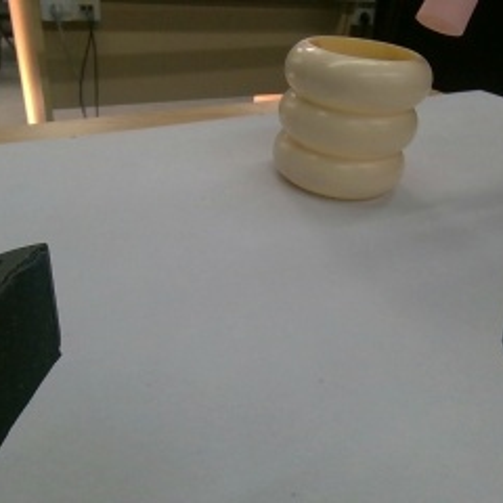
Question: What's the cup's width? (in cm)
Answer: around 9.8 centimetres

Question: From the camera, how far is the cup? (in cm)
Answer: around 30.4 centimetres

